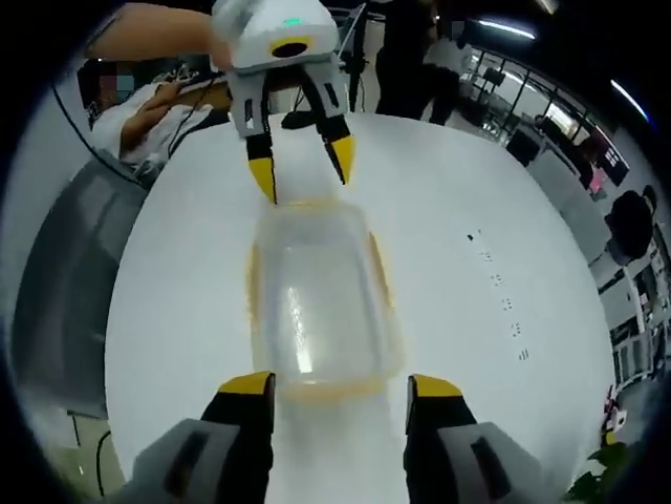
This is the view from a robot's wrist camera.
From the lens, the container seen at x=320, y=309 is about 0.24 metres away.
From where the picture was taken, the spot at pixel x=495, y=259 is about 0.30 metres away.
Measured from the camera, the spot at pixel x=402, y=350 is 0.22 metres away.
Measured from the camera, the farther of the spot at pixel x=318, y=211 and the spot at pixel x=305, y=437 is the spot at pixel x=318, y=211.
The z-distance from the camera to the spot at pixel x=298, y=403 is 0.18 metres.
From the lens, the spot at pixel x=211, y=272 is about 0.25 metres away.
